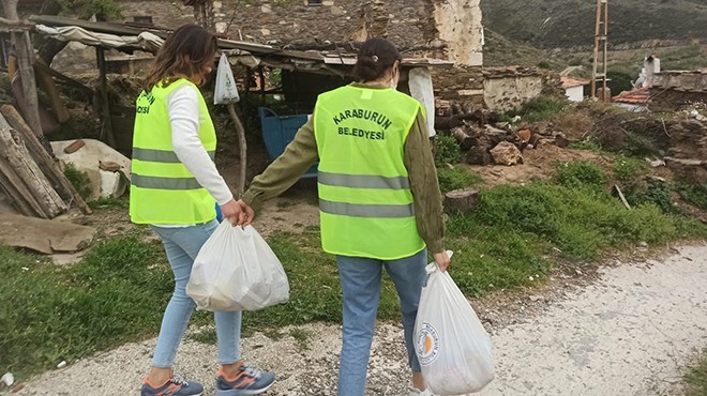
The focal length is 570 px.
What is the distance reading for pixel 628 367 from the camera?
3748mm

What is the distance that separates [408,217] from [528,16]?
53.3 metres

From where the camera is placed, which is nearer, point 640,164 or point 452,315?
point 452,315

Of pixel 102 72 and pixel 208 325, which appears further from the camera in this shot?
pixel 102 72

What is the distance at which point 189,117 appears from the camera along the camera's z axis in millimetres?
2459

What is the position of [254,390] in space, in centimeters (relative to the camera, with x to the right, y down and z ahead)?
(-51, 100, 299)

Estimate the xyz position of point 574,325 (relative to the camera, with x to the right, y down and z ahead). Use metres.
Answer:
(1.69, 0.98, 4.39)

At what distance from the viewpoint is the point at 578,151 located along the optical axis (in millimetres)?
9805

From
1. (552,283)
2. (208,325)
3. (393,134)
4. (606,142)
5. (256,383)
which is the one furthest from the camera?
(606,142)

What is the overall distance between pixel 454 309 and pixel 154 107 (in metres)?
1.60

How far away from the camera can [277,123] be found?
784cm

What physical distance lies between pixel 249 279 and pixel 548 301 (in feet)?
10.4

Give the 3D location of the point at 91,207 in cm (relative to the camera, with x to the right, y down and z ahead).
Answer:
(-313, 11, 688)

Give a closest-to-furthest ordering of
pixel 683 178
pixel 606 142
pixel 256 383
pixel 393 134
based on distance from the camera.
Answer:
1. pixel 393 134
2. pixel 256 383
3. pixel 683 178
4. pixel 606 142

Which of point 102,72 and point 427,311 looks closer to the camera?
point 427,311

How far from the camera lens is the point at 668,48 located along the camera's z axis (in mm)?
41844

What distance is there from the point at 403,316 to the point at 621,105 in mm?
13886

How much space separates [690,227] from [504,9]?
49438mm

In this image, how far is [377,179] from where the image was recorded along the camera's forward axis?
246cm

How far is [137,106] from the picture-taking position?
108 inches

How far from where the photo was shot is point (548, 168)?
877 cm

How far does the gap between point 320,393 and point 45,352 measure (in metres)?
1.68

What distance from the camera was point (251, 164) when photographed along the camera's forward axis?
8.99m
